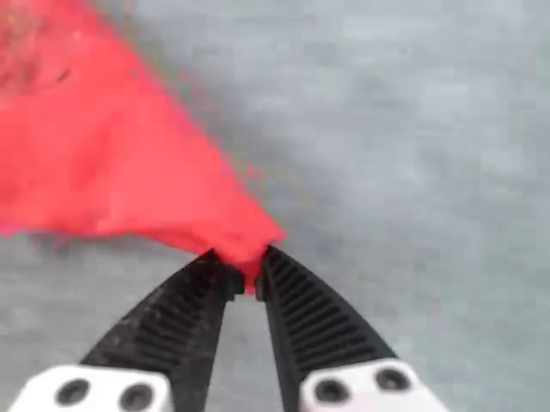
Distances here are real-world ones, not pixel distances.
How far does the spot at (270, 226) sit from the spot at (257, 91)? around 0.044 m
Does the camera see the spot at (301, 302) from a shorter distance than the spot at (270, 226)? yes
Estimate, in the real 3D scene, the distance from the spot at (315, 208) to the spot at (25, 64). around 0.096 m
Please report the distance between the lens and the spot at (510, 175). around 0.124 m
closer one? the spot at (257, 91) / the spot at (357, 281) the spot at (257, 91)
distance from camera to the spot at (315, 208)? around 0.129 m
